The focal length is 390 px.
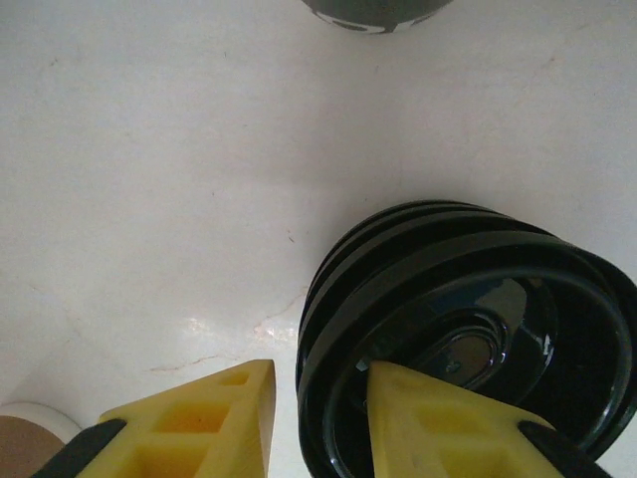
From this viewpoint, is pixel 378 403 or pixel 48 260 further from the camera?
pixel 48 260

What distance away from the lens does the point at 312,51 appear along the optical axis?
5.18 inches

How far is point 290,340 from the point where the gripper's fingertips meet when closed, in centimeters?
7.1

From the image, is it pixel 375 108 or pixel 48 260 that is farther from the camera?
pixel 48 260

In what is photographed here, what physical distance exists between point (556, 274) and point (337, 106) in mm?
87

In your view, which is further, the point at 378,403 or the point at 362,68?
the point at 362,68

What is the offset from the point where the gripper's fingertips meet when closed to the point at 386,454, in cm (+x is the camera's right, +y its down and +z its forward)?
(1.2, 0.6, -2.3)

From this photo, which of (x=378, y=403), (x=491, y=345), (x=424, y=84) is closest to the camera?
(x=378, y=403)

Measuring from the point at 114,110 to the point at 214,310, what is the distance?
0.283ft

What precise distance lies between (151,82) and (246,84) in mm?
35

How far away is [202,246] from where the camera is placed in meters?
0.156

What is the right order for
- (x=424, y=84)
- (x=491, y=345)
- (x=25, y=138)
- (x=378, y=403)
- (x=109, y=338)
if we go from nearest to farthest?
1. (x=378, y=403)
2. (x=491, y=345)
3. (x=424, y=84)
4. (x=25, y=138)
5. (x=109, y=338)

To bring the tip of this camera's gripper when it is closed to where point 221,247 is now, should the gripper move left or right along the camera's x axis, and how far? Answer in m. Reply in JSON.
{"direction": "left", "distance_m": 0.039}

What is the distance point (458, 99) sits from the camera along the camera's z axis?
0.131 m

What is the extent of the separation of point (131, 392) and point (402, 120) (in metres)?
0.167

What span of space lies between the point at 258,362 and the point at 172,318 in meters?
0.093

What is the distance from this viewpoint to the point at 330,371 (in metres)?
0.084

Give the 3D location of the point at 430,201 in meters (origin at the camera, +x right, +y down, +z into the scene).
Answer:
(0.041, -0.013, 0.139)

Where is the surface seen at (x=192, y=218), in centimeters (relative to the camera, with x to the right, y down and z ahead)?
(-4.9, -0.8, 15.3)

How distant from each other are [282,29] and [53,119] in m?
0.094

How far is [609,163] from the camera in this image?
13.2cm

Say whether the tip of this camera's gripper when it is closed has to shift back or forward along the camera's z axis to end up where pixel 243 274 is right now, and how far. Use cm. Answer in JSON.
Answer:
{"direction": "forward", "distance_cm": 6.3}

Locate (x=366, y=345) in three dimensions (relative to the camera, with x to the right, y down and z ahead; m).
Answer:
(0.011, 0.022, 0.082)

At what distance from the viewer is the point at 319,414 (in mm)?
88

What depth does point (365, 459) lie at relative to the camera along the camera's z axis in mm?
99

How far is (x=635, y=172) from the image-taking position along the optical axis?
132 millimetres

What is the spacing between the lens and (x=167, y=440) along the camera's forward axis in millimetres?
59
